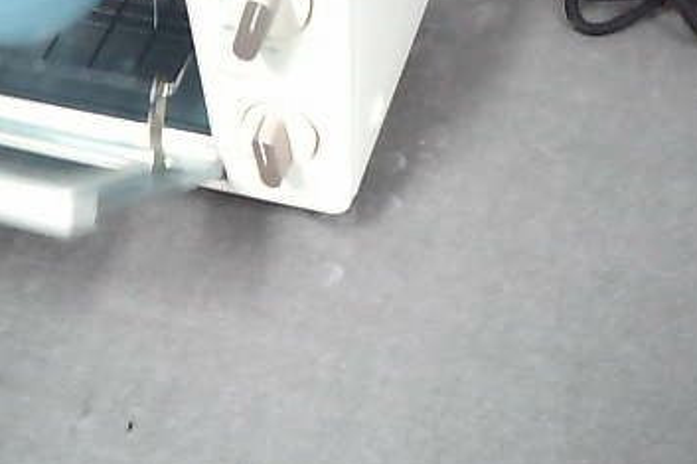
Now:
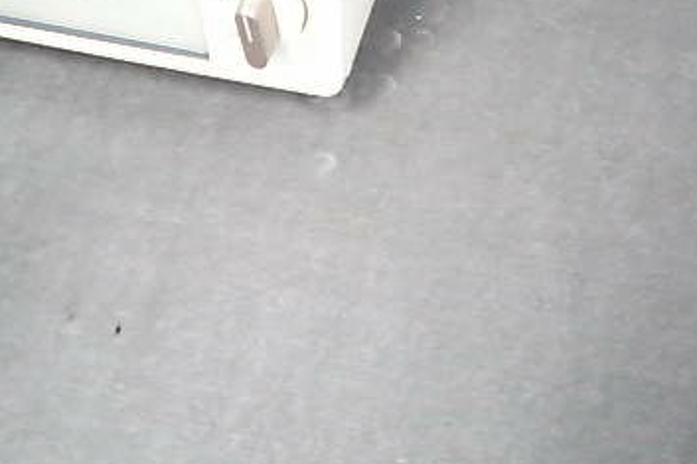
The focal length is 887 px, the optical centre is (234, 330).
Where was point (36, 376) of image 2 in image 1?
out of view
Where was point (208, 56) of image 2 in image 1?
[225, 174]
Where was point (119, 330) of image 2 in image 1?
[132, 426]
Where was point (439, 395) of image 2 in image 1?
out of view
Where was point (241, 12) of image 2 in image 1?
[258, 139]
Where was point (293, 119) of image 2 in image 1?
[303, 232]
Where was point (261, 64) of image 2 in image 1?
[274, 183]
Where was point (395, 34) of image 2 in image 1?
[400, 157]
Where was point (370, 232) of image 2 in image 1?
[374, 340]
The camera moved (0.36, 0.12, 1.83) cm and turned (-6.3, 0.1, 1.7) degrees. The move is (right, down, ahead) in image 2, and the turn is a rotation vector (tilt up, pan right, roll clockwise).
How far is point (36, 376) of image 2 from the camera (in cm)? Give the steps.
Same point in image 1: out of view, so can't triangulate
Depth by eye ≈ 40.1 cm
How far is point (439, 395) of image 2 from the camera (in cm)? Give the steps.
Same point in image 1: out of view, so can't triangulate
Depth by eye ≈ 37.6 cm
